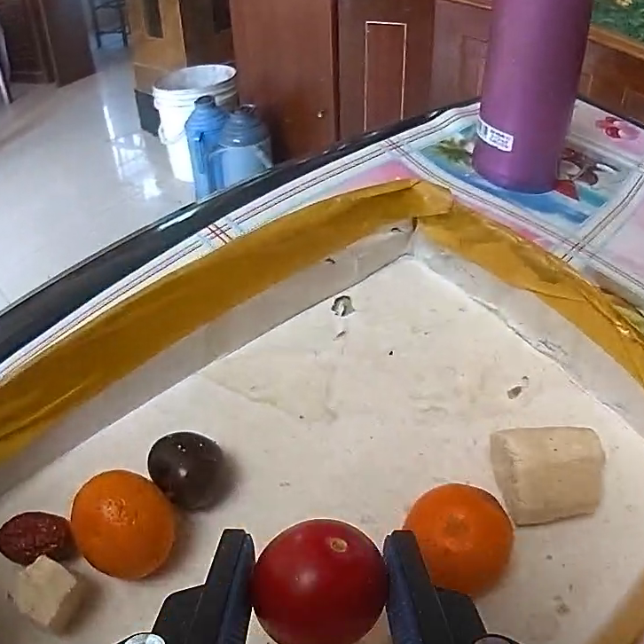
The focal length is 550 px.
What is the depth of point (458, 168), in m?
0.346
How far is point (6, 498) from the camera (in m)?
0.193
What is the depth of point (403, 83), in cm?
121.0
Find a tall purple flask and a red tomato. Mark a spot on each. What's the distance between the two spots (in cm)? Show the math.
Tall purple flask: pixel (538, 35), depth: about 24.8 cm
Red tomato: pixel (318, 586), depth: about 10.3 cm
Difference in the image plane: about 28.7 cm
Depth difference = 24.8 - 10.3 = 14.5 cm
Total distance = sqrt(difference in the image plane^2 + depth difference^2) = sqrt(28.7^2 + 14.5^2) = 32.2 cm
